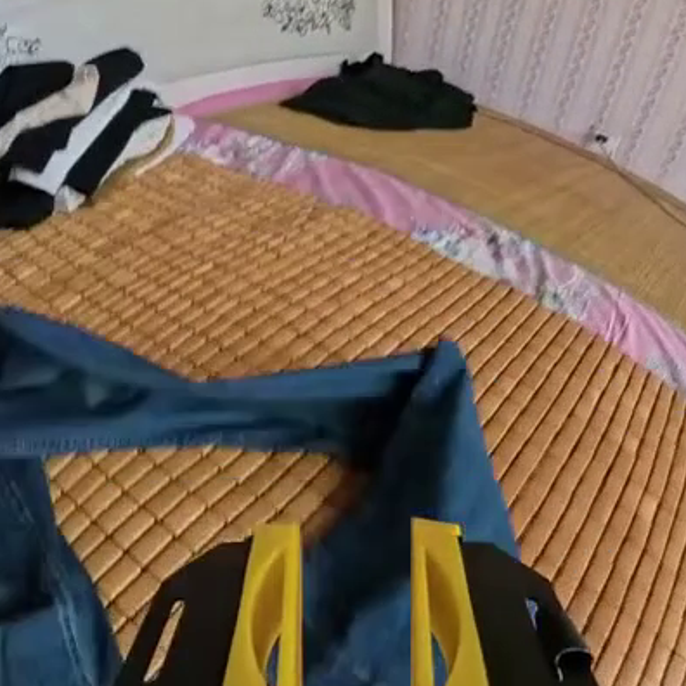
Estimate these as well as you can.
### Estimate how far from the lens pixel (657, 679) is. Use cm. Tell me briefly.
Pixel (657, 679) sits 29.3 centimetres from the camera.

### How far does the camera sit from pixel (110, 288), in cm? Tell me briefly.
Along the camera's viewing axis, pixel (110, 288) is 67.4 centimetres out.

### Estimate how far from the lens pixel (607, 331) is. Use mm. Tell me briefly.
Pixel (607, 331) appears at a camera distance of 691 millimetres.

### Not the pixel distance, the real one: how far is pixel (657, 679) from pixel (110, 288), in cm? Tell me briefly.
The segment joining pixel (657, 679) and pixel (110, 288) has a length of 79.9 centimetres.

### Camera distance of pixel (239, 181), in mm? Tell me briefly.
From where the picture was taken, pixel (239, 181) is about 974 millimetres away.

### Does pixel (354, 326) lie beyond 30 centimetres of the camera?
Yep.

